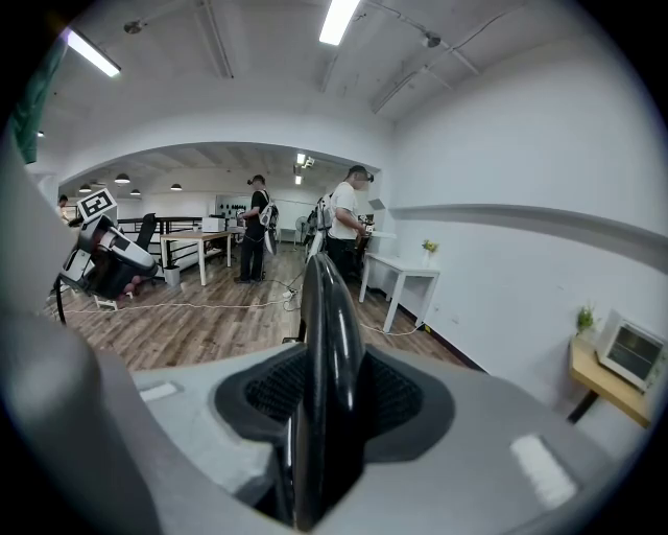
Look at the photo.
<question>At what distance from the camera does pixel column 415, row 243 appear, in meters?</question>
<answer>Pixel column 415, row 243 sits about 2.087 meters away.</answer>
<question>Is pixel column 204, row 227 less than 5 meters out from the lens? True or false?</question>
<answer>True</answer>
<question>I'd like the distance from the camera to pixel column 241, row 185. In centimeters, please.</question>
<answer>540.9 centimeters.</answer>
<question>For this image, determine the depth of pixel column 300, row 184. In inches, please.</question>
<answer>227.5 inches, roughly.</answer>
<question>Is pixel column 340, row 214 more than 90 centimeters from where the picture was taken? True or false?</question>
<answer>True</answer>
